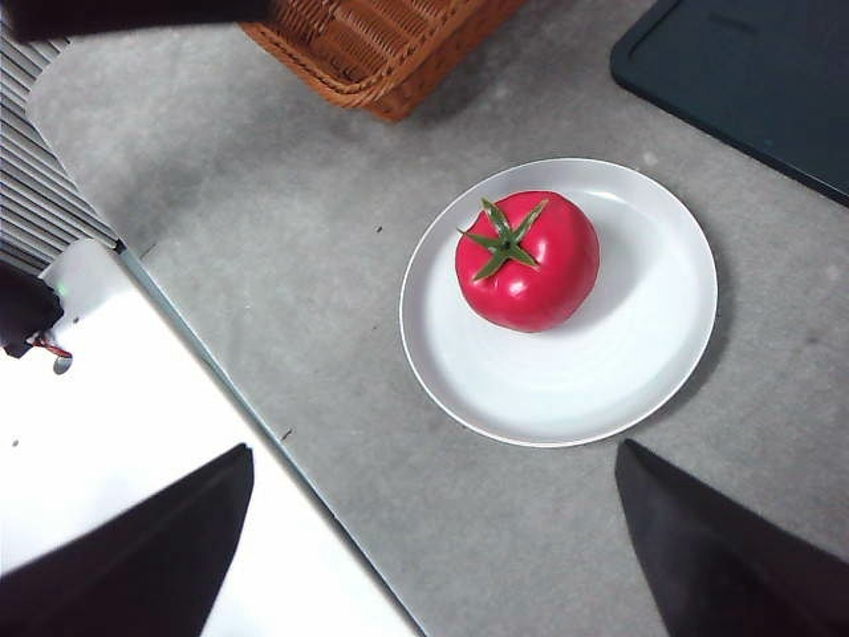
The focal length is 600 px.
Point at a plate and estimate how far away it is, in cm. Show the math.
Pixel: (573, 384)
Endpoints: (415, 374), (701, 231)
Size in pixels = √((701 − 415)² + (374 − 231)²) = 320 px
Real size ≈ 18.5 cm
Distance = focal length × real size ÷ size in pixels = 600 × 18.5 ÷ 320 = 34.7 cm
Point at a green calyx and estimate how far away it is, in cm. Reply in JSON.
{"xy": [506, 248], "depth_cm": 31.8}
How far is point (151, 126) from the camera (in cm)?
57.0
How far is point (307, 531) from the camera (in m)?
0.369
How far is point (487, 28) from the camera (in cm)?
45.6
